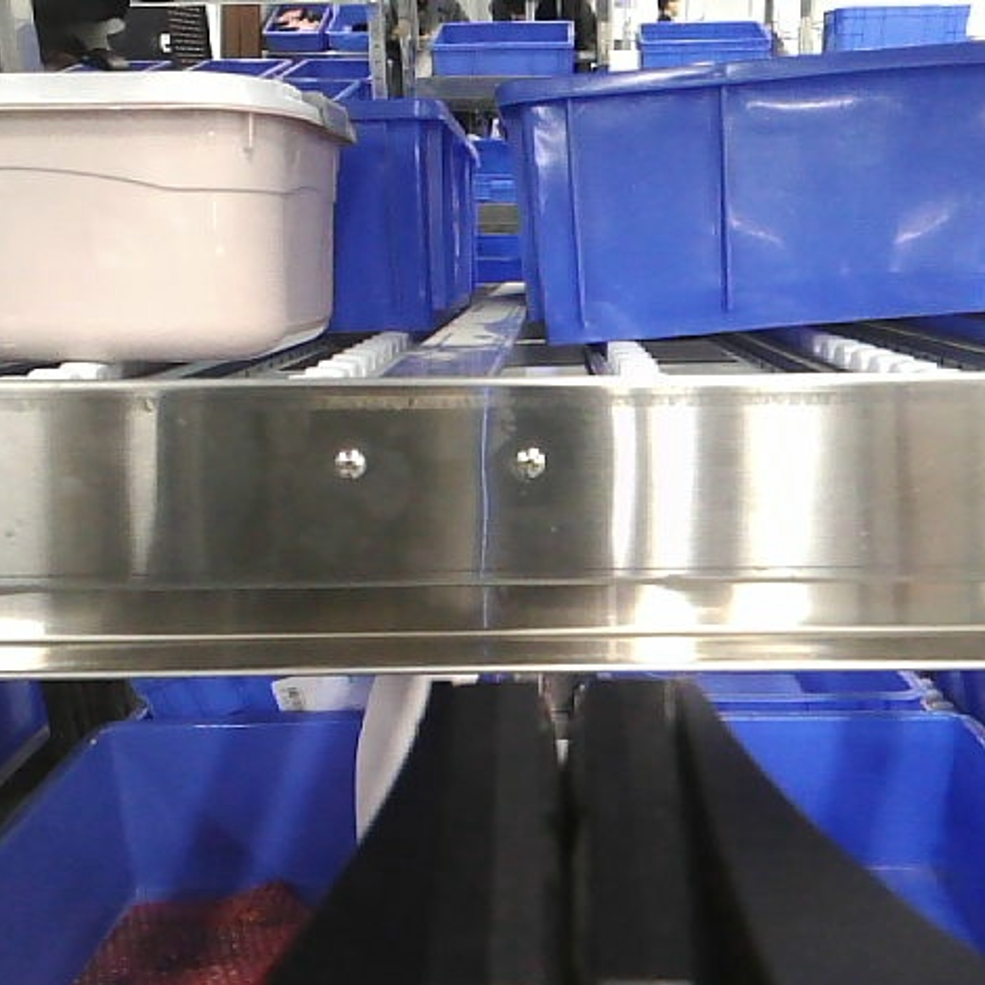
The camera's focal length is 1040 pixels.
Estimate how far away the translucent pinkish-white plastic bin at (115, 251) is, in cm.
55.4
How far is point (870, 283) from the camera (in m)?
0.701
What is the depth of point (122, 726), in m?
0.865
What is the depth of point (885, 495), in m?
0.335
